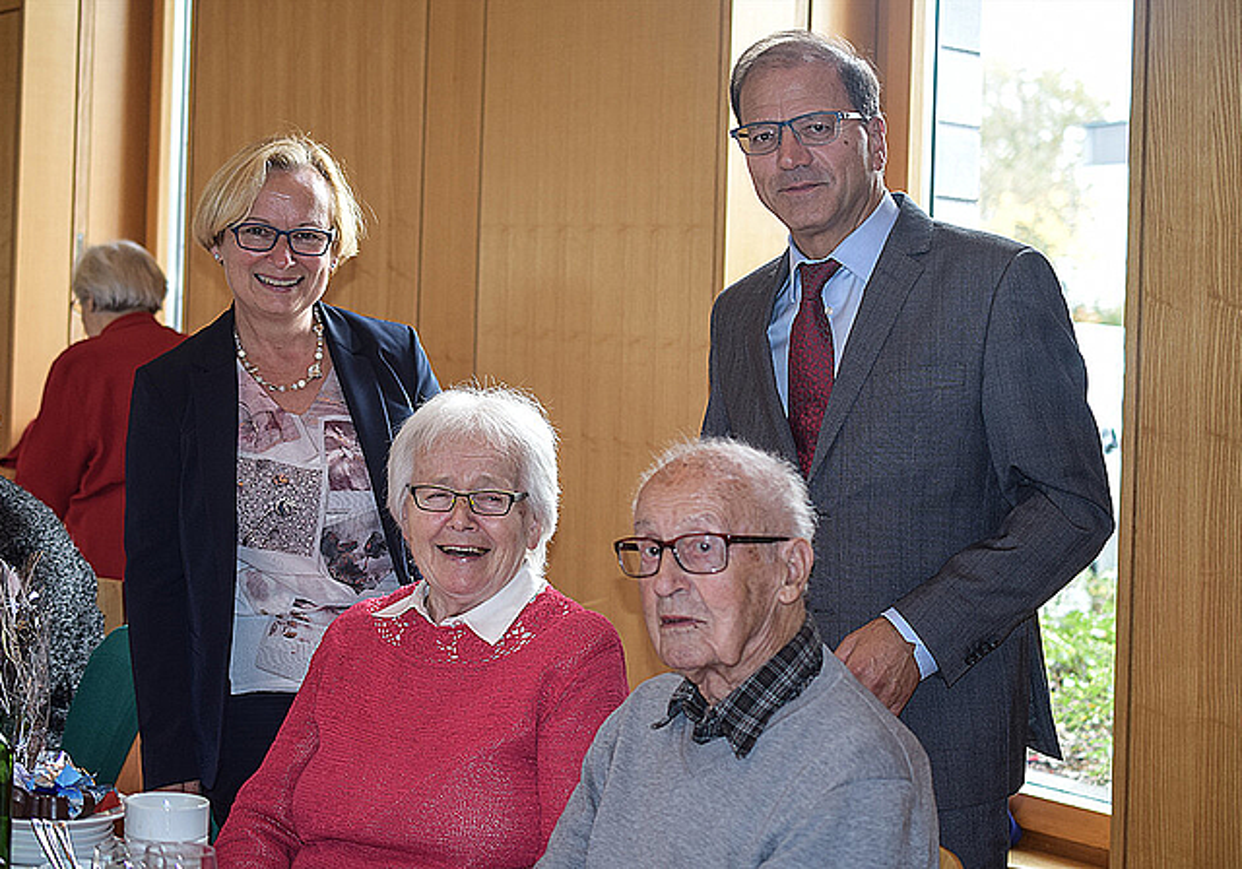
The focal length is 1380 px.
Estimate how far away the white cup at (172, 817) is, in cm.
153.0
